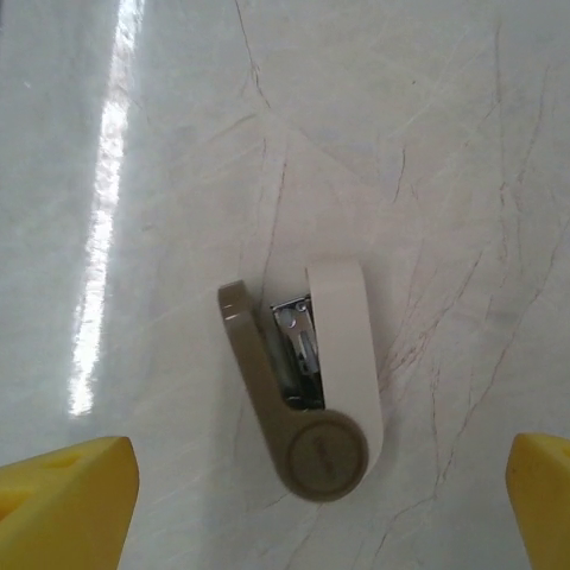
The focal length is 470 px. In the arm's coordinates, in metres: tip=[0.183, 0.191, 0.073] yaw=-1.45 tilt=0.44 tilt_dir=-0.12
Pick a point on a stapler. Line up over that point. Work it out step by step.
Stapler: at (309, 368)
Spot straight below the gripper: (305, 412)
Offset right in the image ≈ 0.001 m
Offset up in the image ≈ 0.010 m
Image right, in the arm's axes = (cos(yaw), sin(yaw)) = (cos(-1.45), sin(-1.45)) = (0.121, -0.993)
Image up, in the arm's axes = (-sin(yaw), cos(yaw)) = (0.993, 0.121)
Move = offset right × image right + offset up × image up = 0.001 × (0.121, -0.993) + 0.010 × (0.993, 0.121) = (0.010, 0.000) m
Goal = tip + move = (0.183, 0.191) + (0.010, 0.000) = (0.193, 0.191) m
Distance to move = √(0.010² + 0.000²) = 0.010 m
Lined up to begin with (within 0.02 m)? 0.010 < 0.02, so yes
